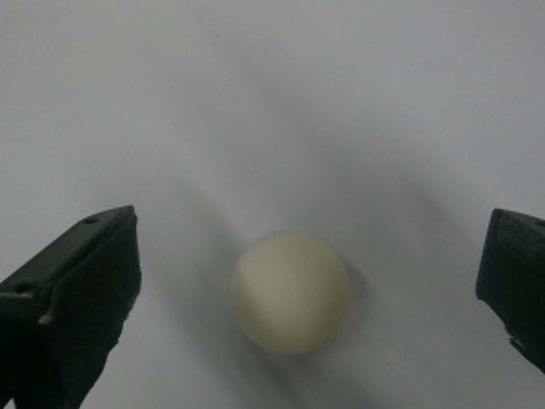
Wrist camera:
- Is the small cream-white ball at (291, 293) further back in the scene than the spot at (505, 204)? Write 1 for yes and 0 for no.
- 0
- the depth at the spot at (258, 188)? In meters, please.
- 0.168m
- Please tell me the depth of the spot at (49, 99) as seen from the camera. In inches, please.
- 6.7in
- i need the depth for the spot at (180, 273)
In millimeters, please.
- 155mm
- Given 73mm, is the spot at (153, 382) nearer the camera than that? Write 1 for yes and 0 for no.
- 0
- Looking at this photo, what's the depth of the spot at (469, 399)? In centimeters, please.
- 14.9cm
